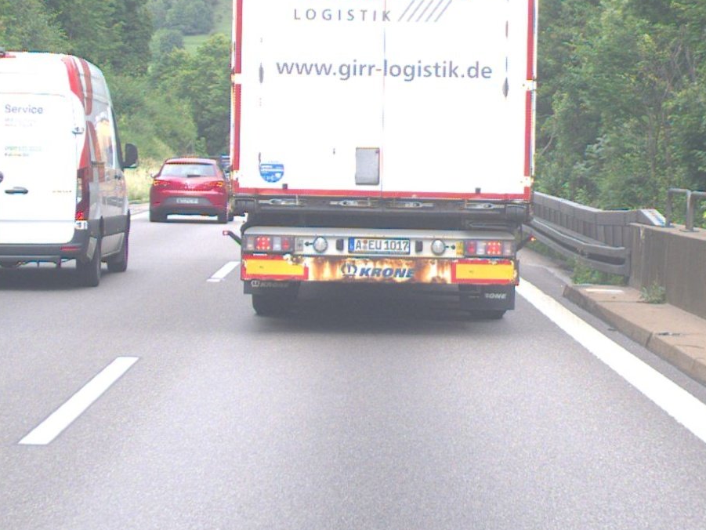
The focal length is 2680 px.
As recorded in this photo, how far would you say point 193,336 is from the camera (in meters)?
22.0

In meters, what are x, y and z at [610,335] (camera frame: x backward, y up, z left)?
(-22.99, -0.60, -2.21)

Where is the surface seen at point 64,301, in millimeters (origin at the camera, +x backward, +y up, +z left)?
(-26507, -357, 2838)

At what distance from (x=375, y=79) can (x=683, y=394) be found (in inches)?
209

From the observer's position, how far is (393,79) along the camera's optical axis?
21675 millimetres

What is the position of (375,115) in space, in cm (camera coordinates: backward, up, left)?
(-2166, 120, -19)

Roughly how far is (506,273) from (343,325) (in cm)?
226

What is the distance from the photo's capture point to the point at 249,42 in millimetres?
21333

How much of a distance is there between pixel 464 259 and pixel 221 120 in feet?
7.50

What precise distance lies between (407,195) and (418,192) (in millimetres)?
110

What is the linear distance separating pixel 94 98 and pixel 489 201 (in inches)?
294

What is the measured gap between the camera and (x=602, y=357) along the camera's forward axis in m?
20.4

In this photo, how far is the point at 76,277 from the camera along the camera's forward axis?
31174mm

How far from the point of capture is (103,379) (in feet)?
58.3

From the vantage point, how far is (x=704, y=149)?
6151 centimetres

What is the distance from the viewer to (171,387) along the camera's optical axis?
1737 centimetres

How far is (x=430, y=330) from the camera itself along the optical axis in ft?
76.6
